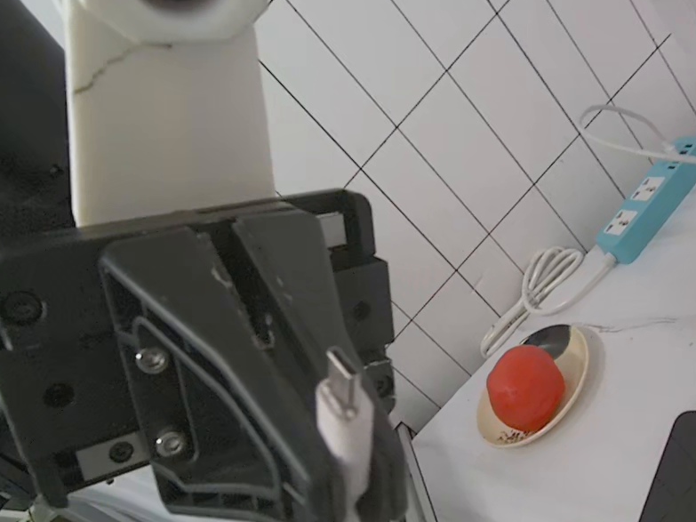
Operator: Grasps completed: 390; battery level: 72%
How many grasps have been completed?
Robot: 390 grasps have been completed.
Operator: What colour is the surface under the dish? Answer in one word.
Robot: White
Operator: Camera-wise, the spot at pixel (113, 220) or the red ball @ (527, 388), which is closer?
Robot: The spot at pixel (113, 220)
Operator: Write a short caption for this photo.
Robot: Gripper holding a cable plug near a power strip
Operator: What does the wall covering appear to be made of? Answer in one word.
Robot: Tile
